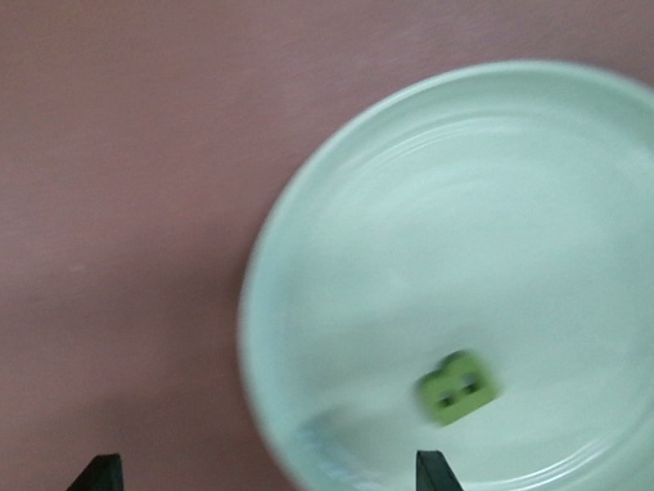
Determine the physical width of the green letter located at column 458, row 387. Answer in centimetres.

3.3 centimetres

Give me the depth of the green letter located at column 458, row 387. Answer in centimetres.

21.0 centimetres

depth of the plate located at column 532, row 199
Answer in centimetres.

20.1 centimetres

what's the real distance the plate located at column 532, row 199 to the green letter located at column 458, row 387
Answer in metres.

0.083 metres

